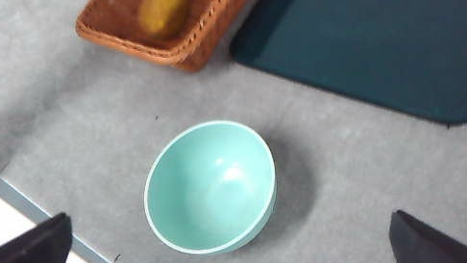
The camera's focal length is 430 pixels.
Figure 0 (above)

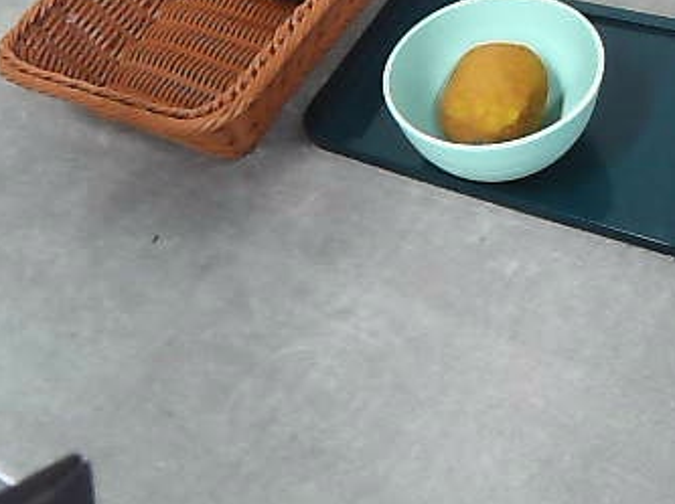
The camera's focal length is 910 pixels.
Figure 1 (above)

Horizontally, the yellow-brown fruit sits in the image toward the right.
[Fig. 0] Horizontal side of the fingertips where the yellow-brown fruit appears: left
